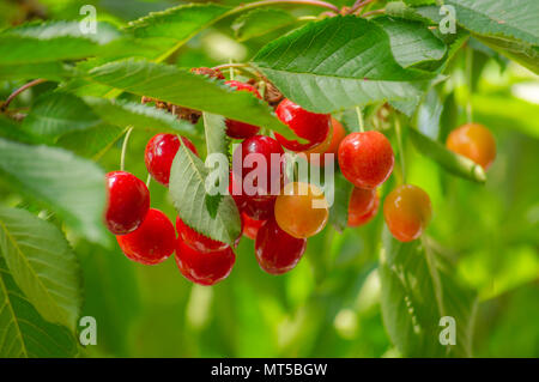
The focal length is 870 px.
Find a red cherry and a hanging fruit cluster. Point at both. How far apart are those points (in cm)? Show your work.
Red cherry: at (126, 202), depth ≈ 28.4 cm
Hanging fruit cluster: at (271, 208), depth ≈ 30.5 cm
Difference across the image ≈ 4.7 cm
Depth difference = 30.5 - 28.4 = 2.1 cm
Distance = √(difference across the image² + depth difference²) = √(4.7² + 2.1²) = 5.1 cm
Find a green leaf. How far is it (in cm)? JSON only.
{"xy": [187, 91], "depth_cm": 25.5}
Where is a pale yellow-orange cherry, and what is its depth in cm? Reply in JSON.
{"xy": [301, 210], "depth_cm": 28.9}
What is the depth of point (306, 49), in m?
0.28
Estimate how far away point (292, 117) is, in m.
0.29
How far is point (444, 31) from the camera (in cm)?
28.6
